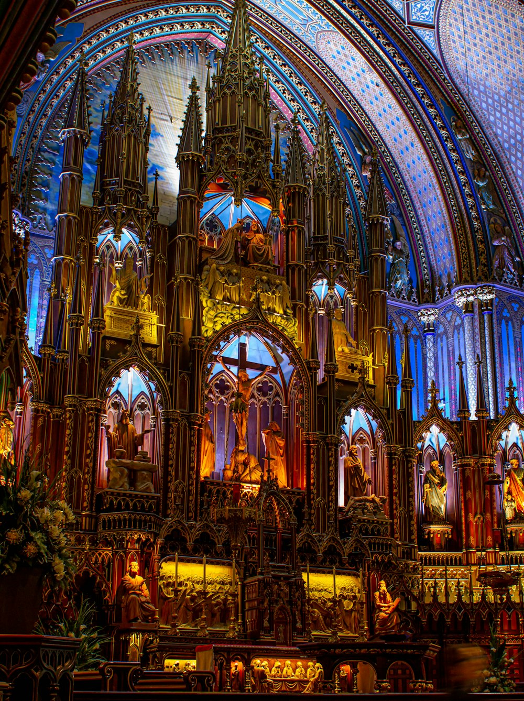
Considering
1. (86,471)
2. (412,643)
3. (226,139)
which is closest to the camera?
(412,643)

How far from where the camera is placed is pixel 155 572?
77.8 ft

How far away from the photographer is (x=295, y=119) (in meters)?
33.6

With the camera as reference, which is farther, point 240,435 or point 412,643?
point 240,435

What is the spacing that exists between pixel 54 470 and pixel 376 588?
9800 mm

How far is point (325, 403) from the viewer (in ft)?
93.8

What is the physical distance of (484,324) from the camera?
33.2m

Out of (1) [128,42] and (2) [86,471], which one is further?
(1) [128,42]

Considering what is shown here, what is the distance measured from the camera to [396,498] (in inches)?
1129

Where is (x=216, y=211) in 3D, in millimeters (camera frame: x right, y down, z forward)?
(-1501, -4555, 30688)

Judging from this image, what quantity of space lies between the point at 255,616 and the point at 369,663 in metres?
5.97

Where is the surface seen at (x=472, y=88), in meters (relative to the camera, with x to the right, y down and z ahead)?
(8.02, -9.96, 35.66)

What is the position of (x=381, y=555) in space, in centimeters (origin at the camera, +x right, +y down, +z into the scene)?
(346, 595, 2720)

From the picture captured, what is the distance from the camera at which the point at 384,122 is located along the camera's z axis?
36406mm

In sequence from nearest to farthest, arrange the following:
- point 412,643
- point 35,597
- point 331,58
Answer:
point 35,597 < point 412,643 < point 331,58

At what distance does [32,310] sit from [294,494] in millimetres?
9929

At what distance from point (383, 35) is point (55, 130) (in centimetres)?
1269

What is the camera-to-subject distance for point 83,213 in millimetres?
28188

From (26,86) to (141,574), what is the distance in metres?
13.7

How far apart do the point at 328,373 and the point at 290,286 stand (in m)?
3.29

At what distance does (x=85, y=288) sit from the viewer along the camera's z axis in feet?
88.0

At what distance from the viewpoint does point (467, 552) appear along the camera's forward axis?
2844 centimetres
